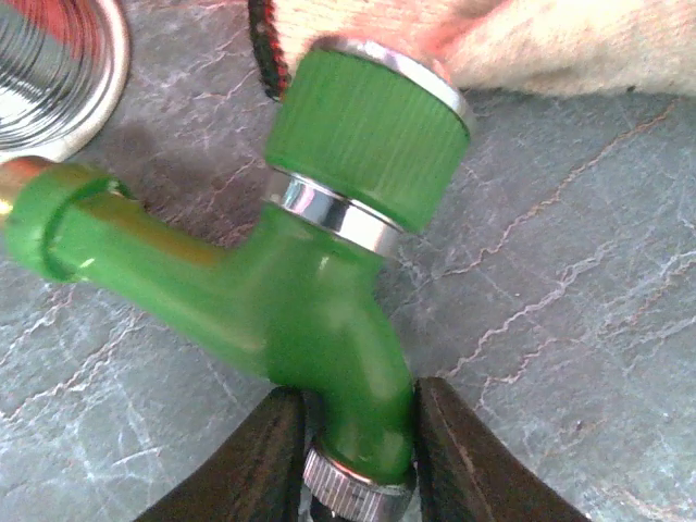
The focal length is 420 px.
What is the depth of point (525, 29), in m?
0.08
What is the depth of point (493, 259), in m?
0.10
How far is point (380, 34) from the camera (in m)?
0.10
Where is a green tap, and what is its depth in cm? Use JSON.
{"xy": [368, 141], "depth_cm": 7.2}
